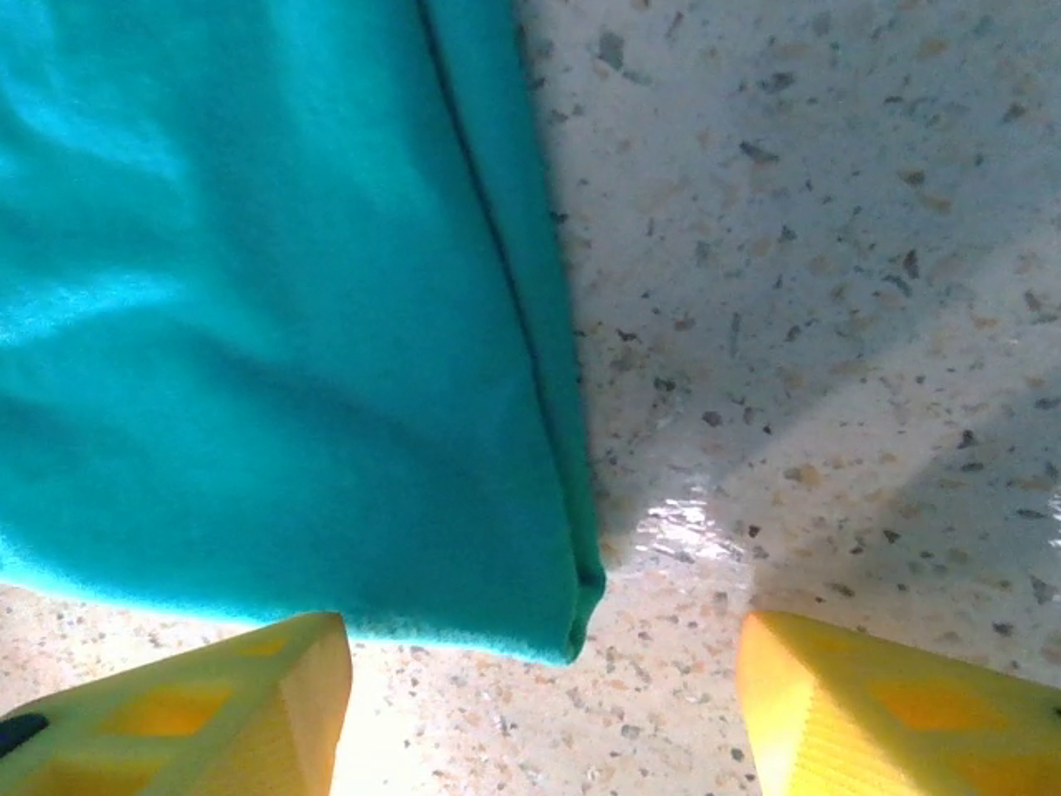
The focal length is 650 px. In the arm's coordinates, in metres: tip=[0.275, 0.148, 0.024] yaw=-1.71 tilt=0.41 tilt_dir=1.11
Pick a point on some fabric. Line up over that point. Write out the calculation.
Fabric: pixel (289, 388)
Spot straight below the gripper: (559, 618)
Gap right in the picture ≈ -0.046 m
Gap up in the picture ≈ 0.033 m
Picture right, in the arm's axes = (cos(yaw), sin(yaw)) = (cos(-1.71), sin(-1.71)) = (-0.139, -0.990)
Picture up, in the arm's axes = (-sin(yaw), cos(yaw)) = (0.990, -0.139)
Move = gap right × picture right + gap up × picture up = -0.046 × (-0.139, -0.990) + 0.033 × (0.990, -0.139) = (0.039, 0.041) m
Goal = tip + move = (0.275, 0.148) + (0.039, 0.041) = (0.314, 0.189) m
Length of the move = √(0.039² + 0.041²) = 0.057 m
Lined up to begin with (within 0.02 m)? 0.057 ≥ 0.02, so no
